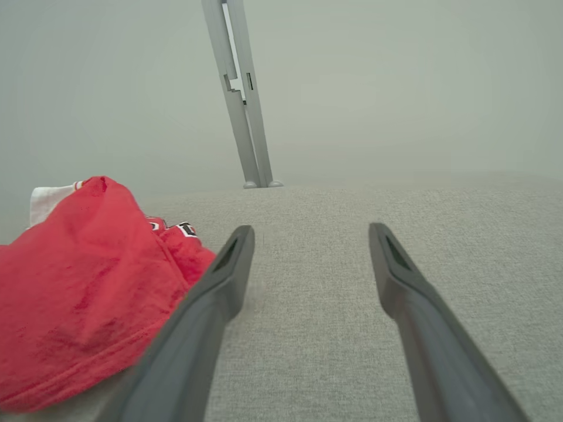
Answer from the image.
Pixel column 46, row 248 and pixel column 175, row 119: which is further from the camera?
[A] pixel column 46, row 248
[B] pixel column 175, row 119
[B]
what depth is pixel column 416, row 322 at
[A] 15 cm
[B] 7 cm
[B]
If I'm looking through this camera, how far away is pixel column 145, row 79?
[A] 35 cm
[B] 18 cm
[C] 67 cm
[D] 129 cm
[C]
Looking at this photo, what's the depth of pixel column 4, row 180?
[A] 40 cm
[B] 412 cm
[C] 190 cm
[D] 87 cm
[D]
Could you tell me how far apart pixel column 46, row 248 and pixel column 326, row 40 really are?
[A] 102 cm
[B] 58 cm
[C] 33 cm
[B]
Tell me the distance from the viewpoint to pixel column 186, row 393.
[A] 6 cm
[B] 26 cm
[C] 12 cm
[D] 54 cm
[A]
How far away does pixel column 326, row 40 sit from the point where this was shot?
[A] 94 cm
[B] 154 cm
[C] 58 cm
[C]
